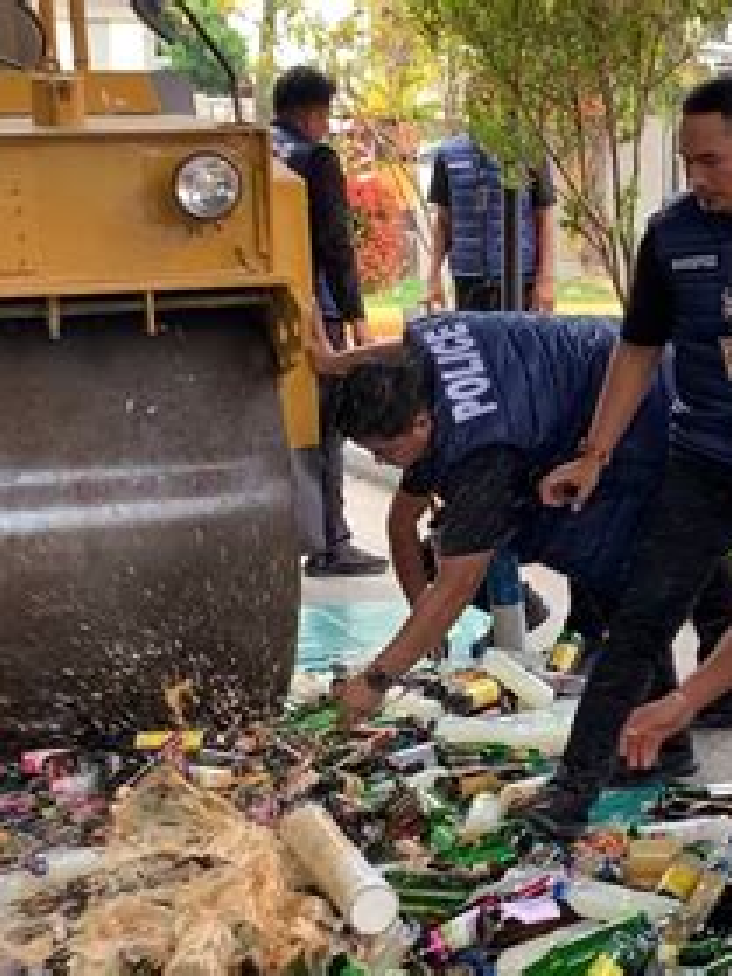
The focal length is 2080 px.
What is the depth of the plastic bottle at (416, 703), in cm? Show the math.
Edges: (379, 707), (446, 712)
Real size: about 18.1 cm
Size in pixels = sqrt((446 - 379)^2 + (712 - 707)^2) = 67 px
Distance = focal length * real size / size in pixels = 2080 * 18.1 / 67 = 561.9 cm
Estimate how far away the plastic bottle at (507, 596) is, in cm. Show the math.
Edges: (502, 552), (513, 653)
Real size: about 29.8 cm
Size in pixels = sqrt((513 - 502)^2 + (653 - 552)^2) = 102 px
Distance = focal length * real size / size in pixels = 2080 * 29.8 / 102 = 607.7 cm
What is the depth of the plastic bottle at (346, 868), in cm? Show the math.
Edges: (286, 811), (390, 929)
Real size: about 30.4 cm
Size in pixels = sqrt((390 - 286)^2 + (929 - 811)^2) = 157 px
Distance = focal length * real size / size in pixels = 2080 * 30.4 / 157 = 402.8 cm
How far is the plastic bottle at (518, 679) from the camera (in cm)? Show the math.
Edges: (489, 648), (548, 707)
Real size: about 23.2 cm
Size in pixels = sqrt((548 - 489)^2 + (707 - 648)^2) = 83 px
Distance = focal length * real size / size in pixels = 2080 * 23.2 / 83 = 581.4 cm
